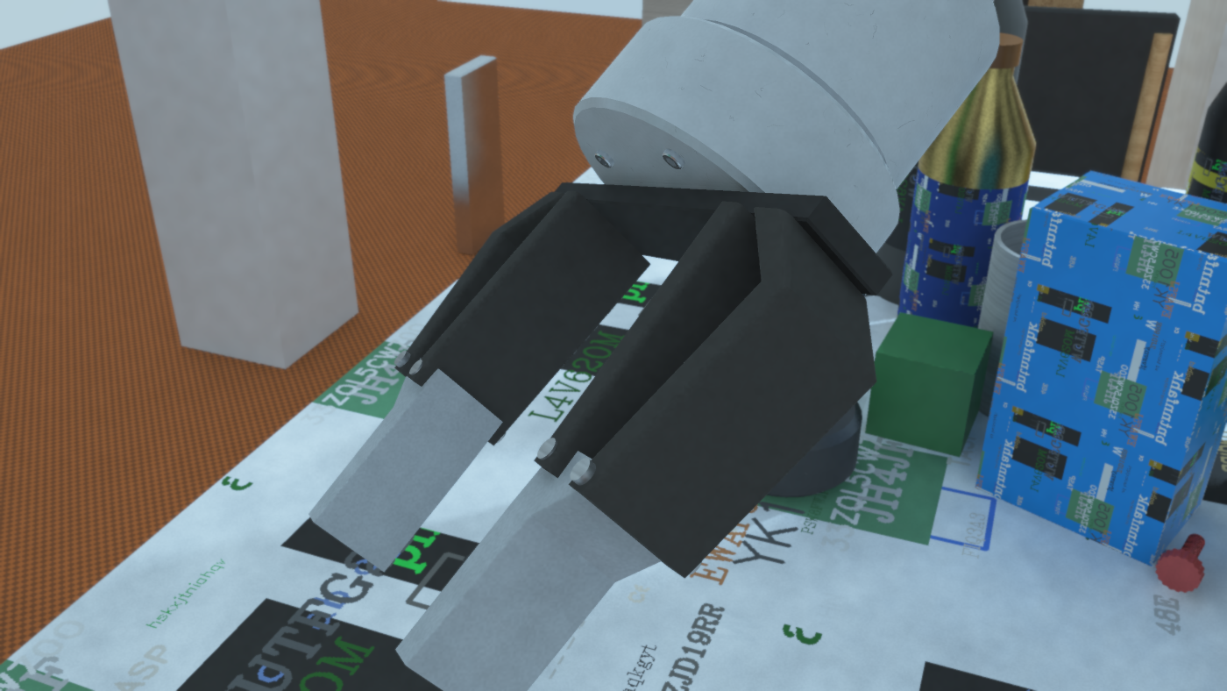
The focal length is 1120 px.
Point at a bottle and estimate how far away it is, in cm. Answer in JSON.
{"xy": [968, 195], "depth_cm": 64.1}
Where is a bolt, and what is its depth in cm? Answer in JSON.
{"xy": [1182, 566], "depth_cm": 50.5}
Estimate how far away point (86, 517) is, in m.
2.03
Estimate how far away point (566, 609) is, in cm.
20.2
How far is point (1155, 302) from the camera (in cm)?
48.0
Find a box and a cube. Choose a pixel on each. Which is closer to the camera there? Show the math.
Box: pixel (1113, 364), depth ≈ 50.3 cm
Cube: pixel (928, 383), depth ≈ 59.4 cm
Comparison: 50.3 < 59.4
Closer: box
